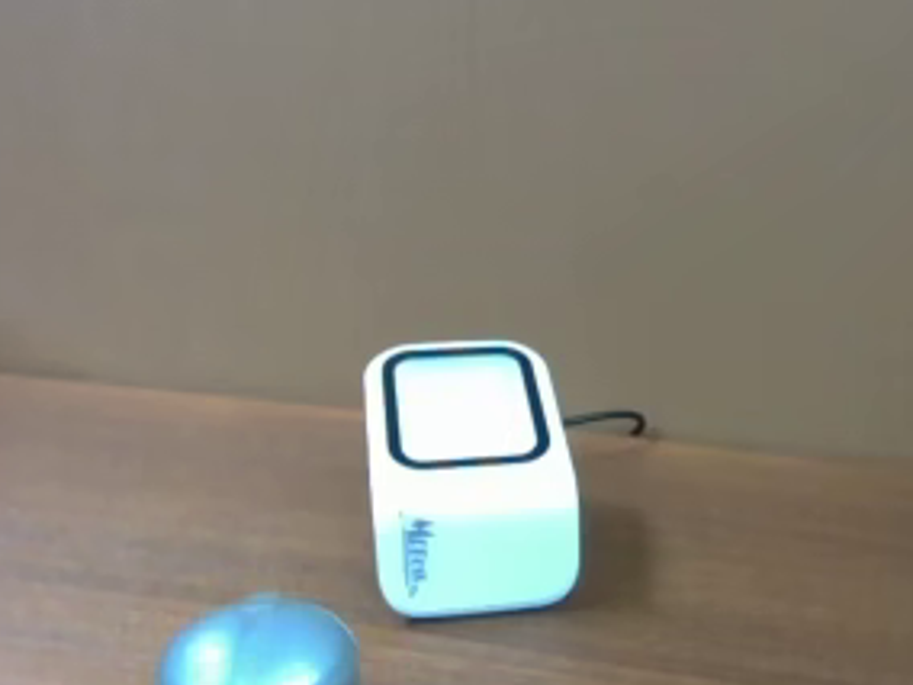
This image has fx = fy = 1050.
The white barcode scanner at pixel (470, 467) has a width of 0.090 m.
